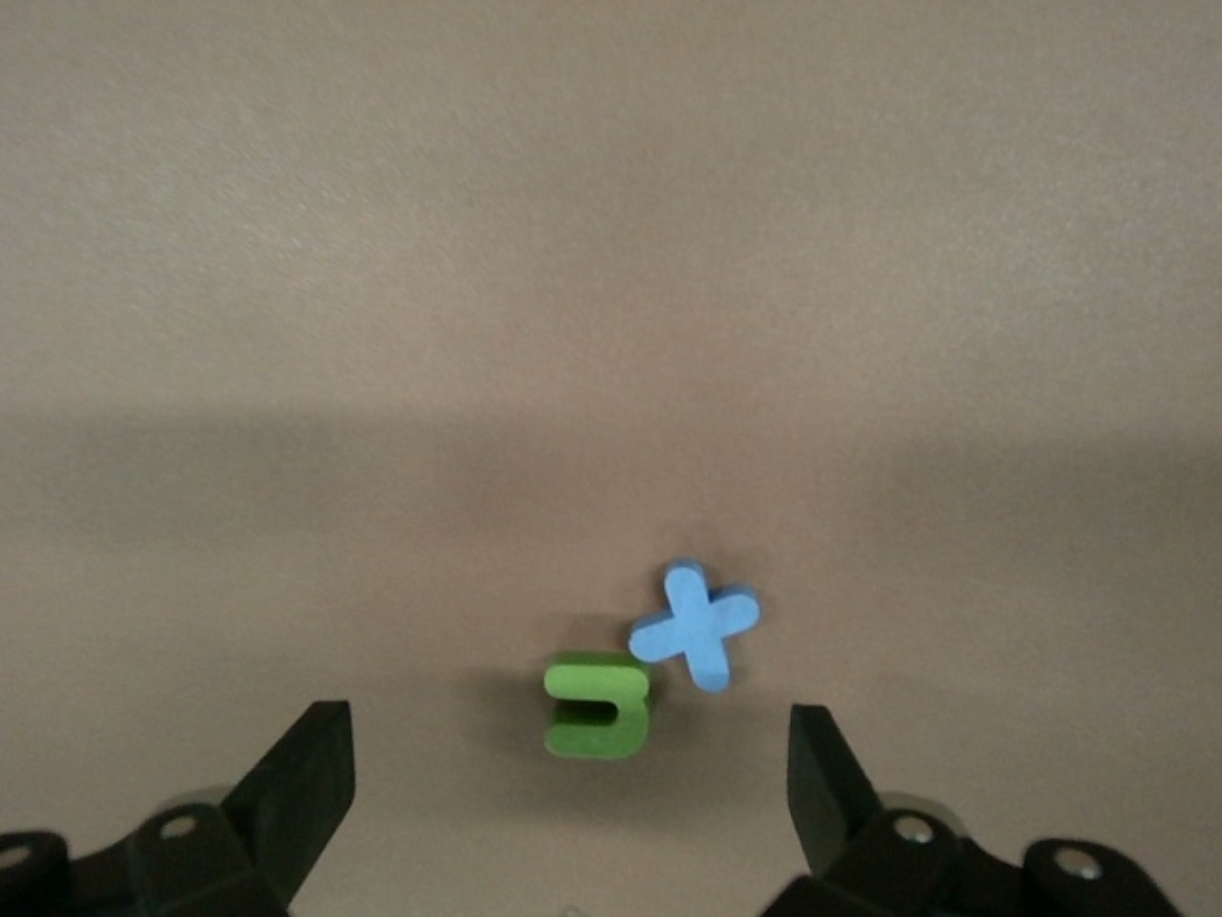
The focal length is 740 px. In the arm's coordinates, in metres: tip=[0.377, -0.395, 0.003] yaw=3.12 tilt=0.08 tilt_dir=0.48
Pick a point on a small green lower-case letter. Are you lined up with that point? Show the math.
Small green lower-case letter: pixel (600, 721)
Where the gripper would land: (573, 736)
Error right in the picture ≈ 0.006 m
Error up in the picture ≈ 0.002 m
Picture right, in the arm's axes = (cos(yaw), sin(yaw)) = (cos(3.12), sin(3.12)) = (-1.000, 0.022)
Picture up, in the arm's axes = (-sin(yaw), cos(yaw)) = (-0.022, -1.000)
Move = error right × picture right + error up × picture up = 0.006 × (-1.000, 0.022) + 0.002 × (-0.022, -1.000) = (-0.006, -0.002) m
Target = tip + move = (0.377, -0.395) + (-0.006, -0.002) = (0.371, -0.397) m
Length of the move = √((-0.006)² + (-0.002)²) = 0.006 m
Lined up (within 0.02 m)? 0.006 < 0.02, so yes
